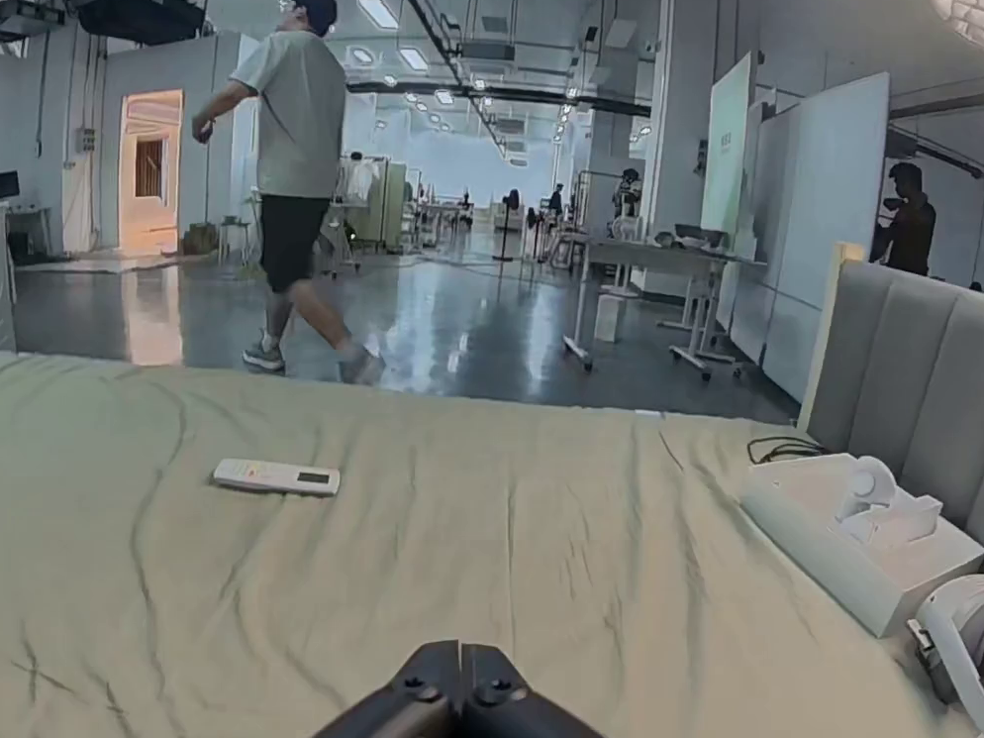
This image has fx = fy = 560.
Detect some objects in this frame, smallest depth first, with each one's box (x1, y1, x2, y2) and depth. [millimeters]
white VR controller: [836, 456, 941, 548], 521 mm
white remote control: [214, 459, 340, 495], 666 mm
white whiteboard: [726, 72, 890, 399], 2574 mm
white whiteboard: [700, 54, 754, 239], 3413 mm

